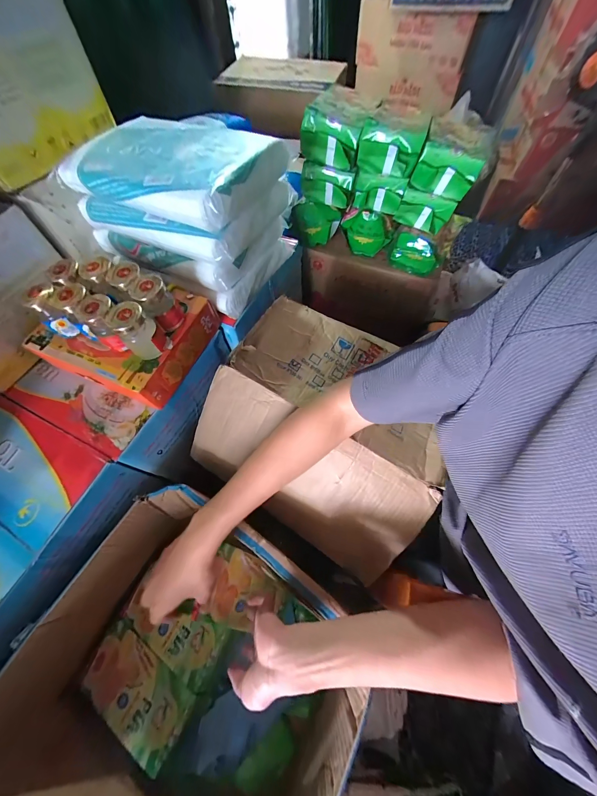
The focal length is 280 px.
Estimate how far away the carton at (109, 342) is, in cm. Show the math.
Edge pixels: (32, 286), (193, 366)
Actual size: about 29.6 cm
Size in the image = sqrt((193 - 32)^2 + (366 - 286)^2) = 180 px
Depth = focal length * actual size / size in the image = 280 * 29.6 / 180 = 46.0 cm
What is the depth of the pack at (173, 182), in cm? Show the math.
Edge pixels: (58, 175), (288, 149)
Actual size: about 35.5 cm
Size in the image = sqrt((288 - 58)^2 + (175 - 149)^2) = 231 px
Depth = focal length * actual size / size in the image = 280 * 35.5 / 231 = 43.0 cm
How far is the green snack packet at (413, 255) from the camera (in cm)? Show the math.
Edge pixels: (388, 252), (437, 252)
Actual size: about 11.5 cm
Size in the image = 437 - 388 = 49 px
Depth = focal length * actual size / size in the image = 280 * 11.5 / 49 = 65.7 cm
